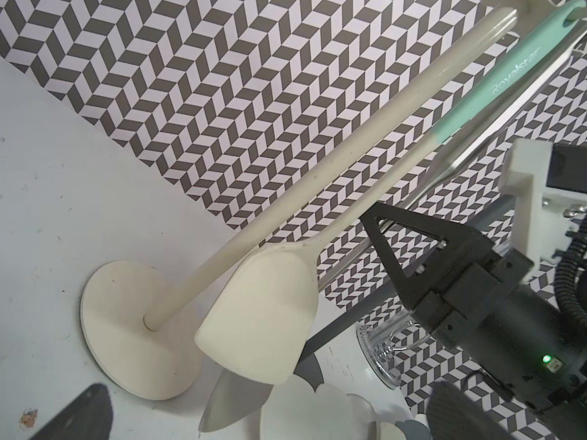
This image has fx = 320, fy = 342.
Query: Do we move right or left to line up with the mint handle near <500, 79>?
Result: right
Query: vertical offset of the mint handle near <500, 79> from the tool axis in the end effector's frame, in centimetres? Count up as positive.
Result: 6.2
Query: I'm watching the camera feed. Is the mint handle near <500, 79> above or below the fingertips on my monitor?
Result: above
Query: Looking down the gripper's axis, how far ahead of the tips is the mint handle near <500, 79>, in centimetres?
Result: 14.8
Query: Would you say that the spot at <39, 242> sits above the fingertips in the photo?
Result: yes
